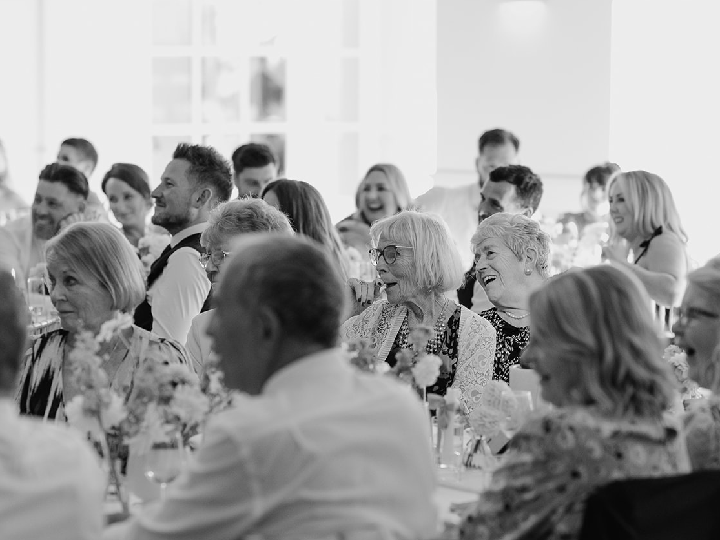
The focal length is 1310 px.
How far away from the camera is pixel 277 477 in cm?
204

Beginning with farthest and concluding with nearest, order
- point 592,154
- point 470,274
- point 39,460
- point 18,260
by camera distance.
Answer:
point 592,154 > point 18,260 > point 470,274 > point 39,460

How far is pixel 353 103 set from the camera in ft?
42.3

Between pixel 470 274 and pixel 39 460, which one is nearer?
pixel 39 460

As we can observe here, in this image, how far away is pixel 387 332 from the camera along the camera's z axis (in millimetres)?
4434

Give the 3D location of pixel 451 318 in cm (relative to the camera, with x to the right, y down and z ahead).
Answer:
(31, 16, 439)

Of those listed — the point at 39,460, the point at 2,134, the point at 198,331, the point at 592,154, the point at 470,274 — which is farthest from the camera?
the point at 2,134

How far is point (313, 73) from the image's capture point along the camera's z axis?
12.9 meters

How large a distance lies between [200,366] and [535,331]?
2.23 metres

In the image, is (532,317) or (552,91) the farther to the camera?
(552,91)

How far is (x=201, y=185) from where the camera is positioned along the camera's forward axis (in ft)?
18.8

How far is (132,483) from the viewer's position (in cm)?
298

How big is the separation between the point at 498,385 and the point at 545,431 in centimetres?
83

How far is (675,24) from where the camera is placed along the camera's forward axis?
1009 centimetres

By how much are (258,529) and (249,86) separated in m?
10.9

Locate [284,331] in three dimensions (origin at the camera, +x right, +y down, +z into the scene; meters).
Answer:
(-0.12, 0.10, 2.17)

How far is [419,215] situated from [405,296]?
29cm

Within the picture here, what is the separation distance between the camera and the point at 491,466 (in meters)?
3.35

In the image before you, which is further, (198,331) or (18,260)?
(18,260)

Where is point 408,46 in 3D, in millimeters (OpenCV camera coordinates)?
(474, -2179, 12837)

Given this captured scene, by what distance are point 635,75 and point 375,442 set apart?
8405mm

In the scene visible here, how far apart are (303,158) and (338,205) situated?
583 millimetres

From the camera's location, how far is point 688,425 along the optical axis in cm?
261
